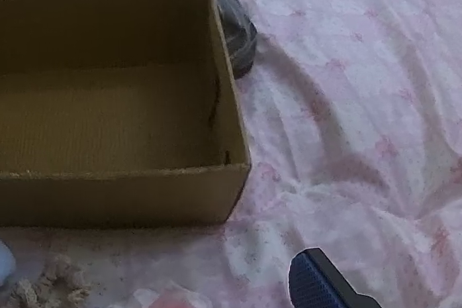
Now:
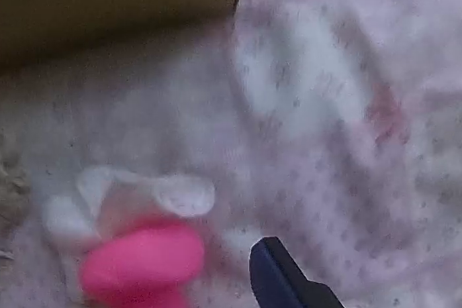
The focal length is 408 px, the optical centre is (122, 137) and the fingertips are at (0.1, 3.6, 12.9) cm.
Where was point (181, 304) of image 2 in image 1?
out of view
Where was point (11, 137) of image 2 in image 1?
[82, 266]
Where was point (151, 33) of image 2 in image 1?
[174, 227]
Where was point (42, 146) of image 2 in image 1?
[100, 277]
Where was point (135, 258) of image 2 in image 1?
out of view
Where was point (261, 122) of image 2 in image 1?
[238, 278]
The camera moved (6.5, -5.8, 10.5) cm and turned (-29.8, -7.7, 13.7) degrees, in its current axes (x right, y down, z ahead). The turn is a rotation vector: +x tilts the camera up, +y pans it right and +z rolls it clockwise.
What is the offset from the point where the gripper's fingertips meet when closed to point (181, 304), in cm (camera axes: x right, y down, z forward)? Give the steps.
Match in image 1: out of view, so can't triangulate
Estimated depth ≈ 13.4 cm
Right of the camera ≈ 2.0 cm
Down from the camera ≈ 5.9 cm
Offset = (right, down, depth) - fingertips = (2.0, 5.9, 13.4) - (0.1, 3.6, 12.9) = (1.9, 2.3, 0.5) cm
Between the fingers? no
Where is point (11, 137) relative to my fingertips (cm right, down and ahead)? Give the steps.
Match in image 1: (82, 266)
Lens distortion: small
With the camera's turn undone = (82, 266) rotated by (29.8, 7.7, -13.7) degrees = (143, 49)
Parallax in x = 143 - 11 = 132 px
Pixels from centre = 143 - 122 = 21 px
Depth = (focal length · move right - pixels from centre · move ahead) / parallax = (408 · 6.5 - 21 · 10.5) / 132 = (2652 - 220.5) / 132 = 2431.5 / 132 = 18.4 cm
Right of the camera = (x - centre x) · depth / focal length = (11 - 122) · 18.4 / 408 = -5.0 cm
Down from the camera = (y - centre y) · depth / focal length = (137 - 137) · 18.4 / 408 = 0.0 cm
Offset = (right, down, depth) - fingertips = (-5.0, 0.0, 18.4) - (0.1, 3.6, 12.9) = (-5.1, -3.6, 5.5) cm
Between the fingers? no
